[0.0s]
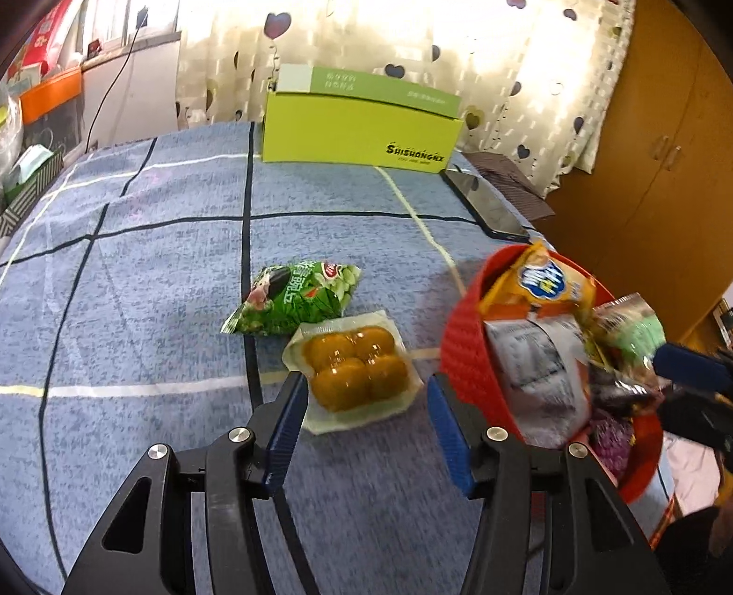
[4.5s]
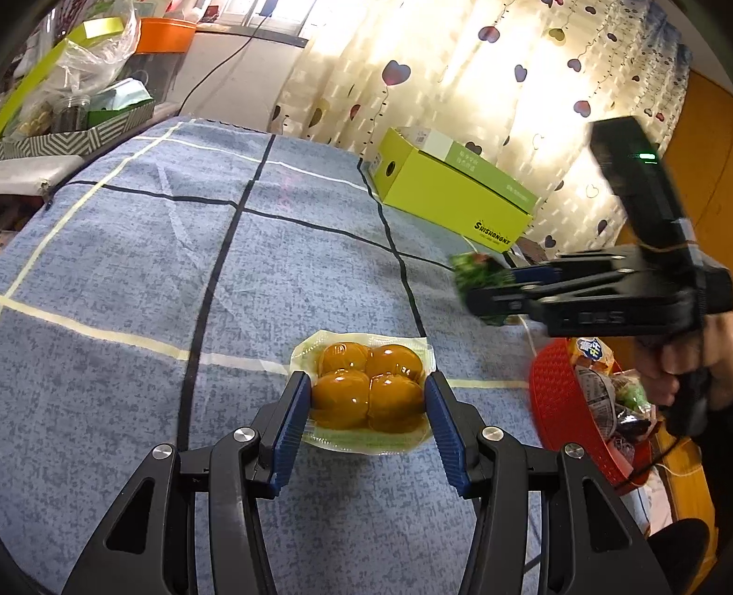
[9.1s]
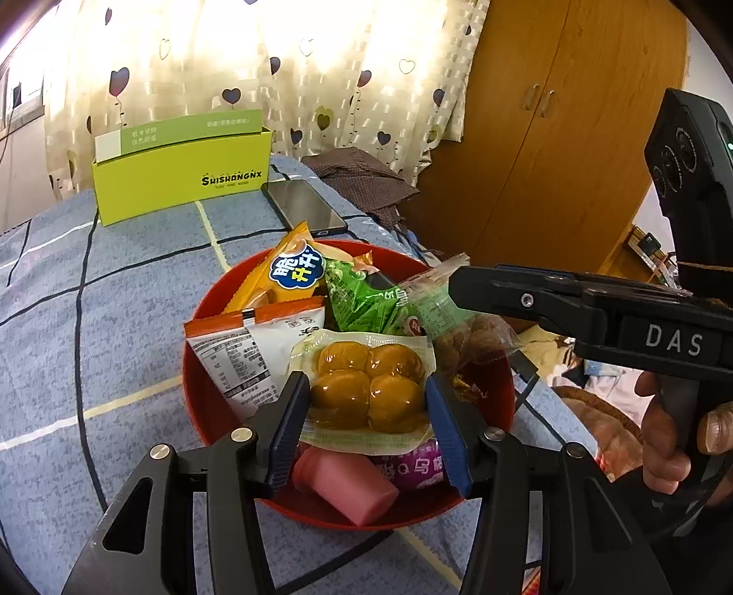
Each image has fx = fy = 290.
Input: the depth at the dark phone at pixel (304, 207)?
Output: 0.369 meters.
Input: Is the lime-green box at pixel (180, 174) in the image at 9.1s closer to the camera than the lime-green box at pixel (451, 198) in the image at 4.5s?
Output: Yes.
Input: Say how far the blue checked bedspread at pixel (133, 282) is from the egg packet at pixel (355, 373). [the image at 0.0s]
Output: 0.178 meters.
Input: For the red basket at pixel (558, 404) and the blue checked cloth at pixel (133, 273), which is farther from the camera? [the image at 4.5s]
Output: The red basket.
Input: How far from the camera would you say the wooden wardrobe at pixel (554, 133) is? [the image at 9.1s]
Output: 0.600 meters.
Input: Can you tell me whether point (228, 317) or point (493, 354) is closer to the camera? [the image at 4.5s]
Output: Point (228, 317).
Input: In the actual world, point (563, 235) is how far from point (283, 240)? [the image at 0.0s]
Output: 1.023 meters.
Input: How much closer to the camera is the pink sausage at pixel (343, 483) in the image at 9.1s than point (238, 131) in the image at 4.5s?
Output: 0.280 meters.
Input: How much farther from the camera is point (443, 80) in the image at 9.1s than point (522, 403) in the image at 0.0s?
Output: 0.576 meters.
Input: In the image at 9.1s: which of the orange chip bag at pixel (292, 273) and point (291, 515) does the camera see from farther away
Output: The orange chip bag at pixel (292, 273).
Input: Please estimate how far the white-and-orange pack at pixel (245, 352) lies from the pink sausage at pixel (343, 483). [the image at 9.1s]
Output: 0.080 meters.
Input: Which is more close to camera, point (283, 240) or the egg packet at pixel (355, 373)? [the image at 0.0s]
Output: The egg packet at pixel (355, 373).
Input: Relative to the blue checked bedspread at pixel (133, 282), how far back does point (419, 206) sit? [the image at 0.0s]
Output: 0.149 meters.
